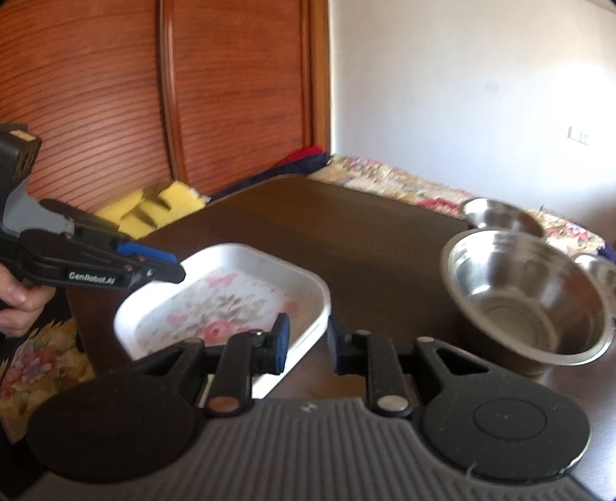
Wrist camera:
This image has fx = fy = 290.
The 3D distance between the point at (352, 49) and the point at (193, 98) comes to 1.6 m.
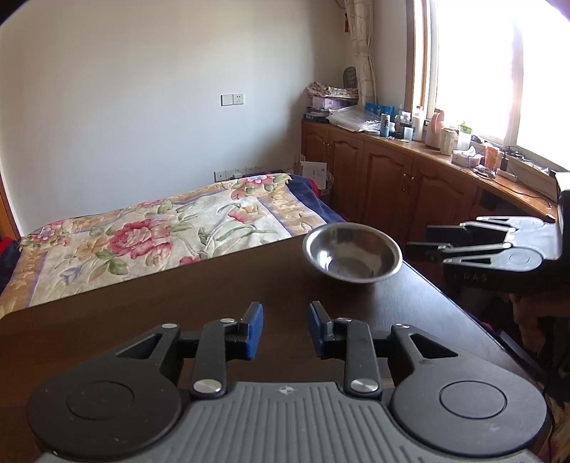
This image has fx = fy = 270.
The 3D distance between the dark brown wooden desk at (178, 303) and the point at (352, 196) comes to 1.6 m.
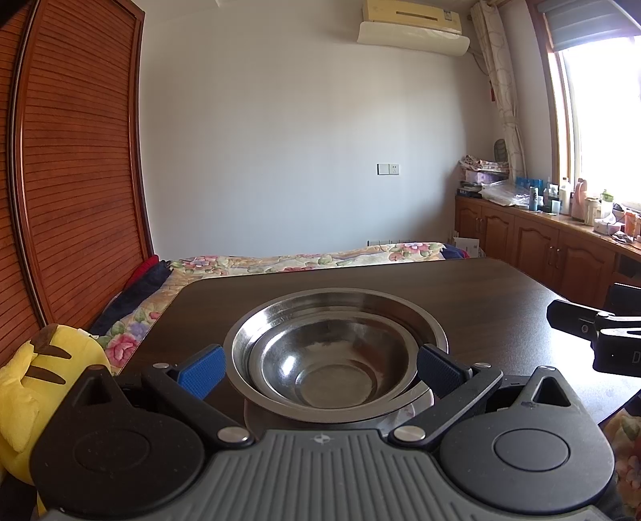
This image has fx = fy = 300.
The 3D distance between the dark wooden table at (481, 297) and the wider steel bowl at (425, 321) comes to 0.3 m.
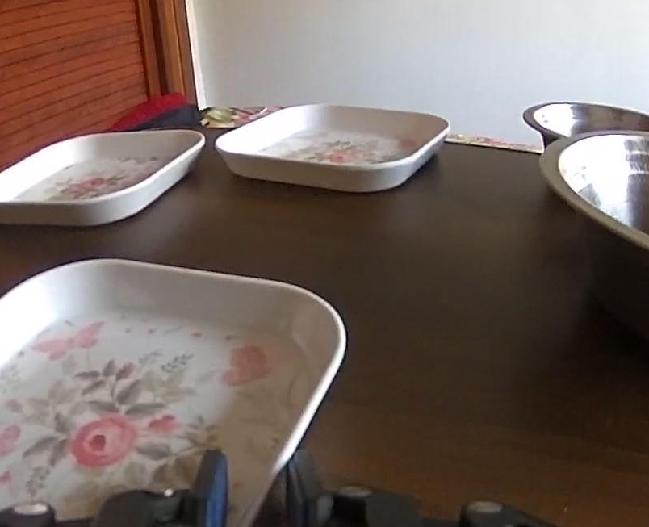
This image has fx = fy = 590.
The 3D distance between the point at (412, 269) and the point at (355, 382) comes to 0.1 m.
